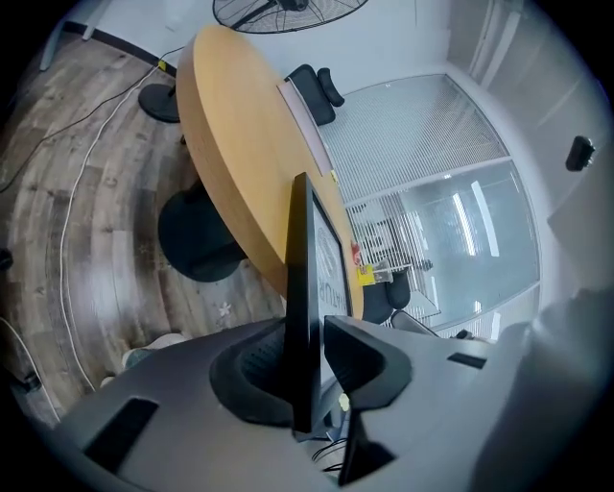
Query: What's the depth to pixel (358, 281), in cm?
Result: 51.4 cm
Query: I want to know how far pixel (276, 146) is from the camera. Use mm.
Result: 141 mm
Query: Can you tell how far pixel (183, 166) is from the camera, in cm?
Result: 68.8 cm
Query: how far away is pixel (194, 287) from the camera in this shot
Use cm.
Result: 67.7 cm
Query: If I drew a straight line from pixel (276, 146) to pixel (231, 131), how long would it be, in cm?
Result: 7.4 cm
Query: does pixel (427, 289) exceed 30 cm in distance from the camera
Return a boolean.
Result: true
